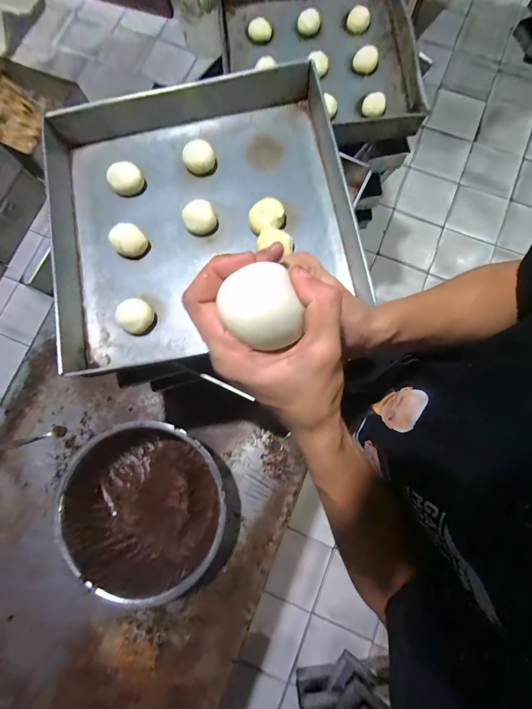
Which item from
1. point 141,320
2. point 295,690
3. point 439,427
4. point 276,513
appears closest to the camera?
point 439,427

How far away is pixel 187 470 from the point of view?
66.8 cm

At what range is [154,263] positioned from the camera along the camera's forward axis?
485 millimetres

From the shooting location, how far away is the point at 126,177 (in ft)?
1.62

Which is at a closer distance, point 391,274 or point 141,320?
point 141,320

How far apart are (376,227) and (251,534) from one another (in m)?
1.70

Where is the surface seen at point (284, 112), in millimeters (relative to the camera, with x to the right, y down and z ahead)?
(35, -449, 525)

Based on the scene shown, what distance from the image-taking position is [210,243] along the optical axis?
48.8 centimetres

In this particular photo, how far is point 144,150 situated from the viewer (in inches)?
20.09

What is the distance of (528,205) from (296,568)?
260.0 centimetres

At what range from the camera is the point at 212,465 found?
0.60m

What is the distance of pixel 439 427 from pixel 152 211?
0.55 m

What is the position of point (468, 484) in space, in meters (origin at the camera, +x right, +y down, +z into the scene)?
(0.195, 0.125, 0.273)

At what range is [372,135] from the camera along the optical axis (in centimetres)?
70.2

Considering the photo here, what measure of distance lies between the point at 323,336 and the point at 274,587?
1787 millimetres

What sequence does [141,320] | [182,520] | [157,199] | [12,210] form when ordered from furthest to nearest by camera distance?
[12,210] > [182,520] > [157,199] > [141,320]

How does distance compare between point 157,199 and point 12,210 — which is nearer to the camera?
point 157,199

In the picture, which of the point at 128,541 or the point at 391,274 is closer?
the point at 128,541

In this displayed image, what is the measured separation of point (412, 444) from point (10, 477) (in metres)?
0.98

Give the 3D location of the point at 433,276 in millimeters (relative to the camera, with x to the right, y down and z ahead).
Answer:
(972, -452, 1642)

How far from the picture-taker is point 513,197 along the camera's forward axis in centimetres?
180.5

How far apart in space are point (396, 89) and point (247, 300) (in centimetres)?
89.4

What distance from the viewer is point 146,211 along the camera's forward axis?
1.642 ft
